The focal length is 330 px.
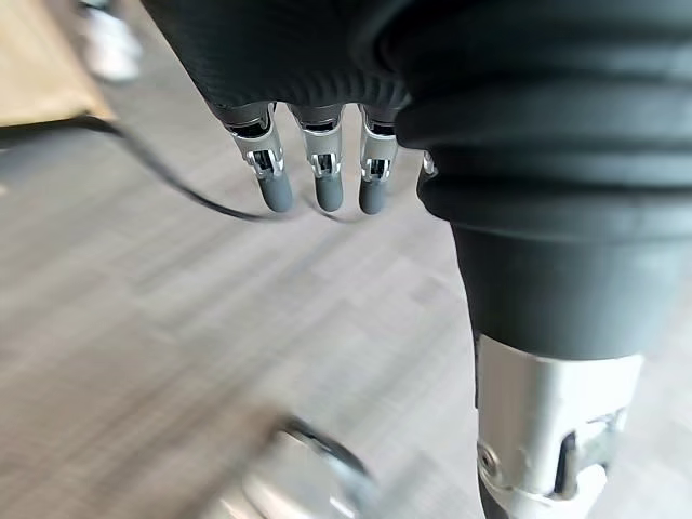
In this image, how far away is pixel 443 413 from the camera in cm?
56.5

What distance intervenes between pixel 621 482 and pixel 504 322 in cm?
68.7

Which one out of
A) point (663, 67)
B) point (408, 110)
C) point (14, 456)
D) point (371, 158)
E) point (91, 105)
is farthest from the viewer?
point (91, 105)

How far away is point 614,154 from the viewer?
0.164 ft

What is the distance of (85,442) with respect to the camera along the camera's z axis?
20.89 inches

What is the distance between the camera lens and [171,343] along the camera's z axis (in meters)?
0.614

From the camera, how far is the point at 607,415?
71mm

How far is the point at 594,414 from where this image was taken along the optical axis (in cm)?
7.0

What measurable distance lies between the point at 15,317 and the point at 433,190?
0.890 meters

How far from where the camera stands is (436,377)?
59.4 centimetres

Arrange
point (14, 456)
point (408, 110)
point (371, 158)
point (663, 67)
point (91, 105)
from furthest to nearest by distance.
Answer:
point (91, 105) → point (14, 456) → point (371, 158) → point (408, 110) → point (663, 67)

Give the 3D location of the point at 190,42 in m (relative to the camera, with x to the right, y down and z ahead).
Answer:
(-0.037, -0.051, 0.074)

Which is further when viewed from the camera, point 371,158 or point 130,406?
point 130,406

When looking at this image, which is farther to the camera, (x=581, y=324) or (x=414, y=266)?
(x=414, y=266)

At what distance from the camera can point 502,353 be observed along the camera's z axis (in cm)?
7.3

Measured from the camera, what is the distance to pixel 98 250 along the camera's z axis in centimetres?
71.3

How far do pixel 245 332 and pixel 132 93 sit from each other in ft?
2.842

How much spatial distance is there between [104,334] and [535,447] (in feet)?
2.477

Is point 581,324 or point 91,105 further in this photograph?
point 91,105

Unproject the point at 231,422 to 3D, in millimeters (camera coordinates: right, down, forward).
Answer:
(-206, 255, 549)

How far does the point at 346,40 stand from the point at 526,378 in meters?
0.079

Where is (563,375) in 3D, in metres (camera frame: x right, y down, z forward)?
(0.043, 0.022, 0.067)

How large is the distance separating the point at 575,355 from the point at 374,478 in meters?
0.545
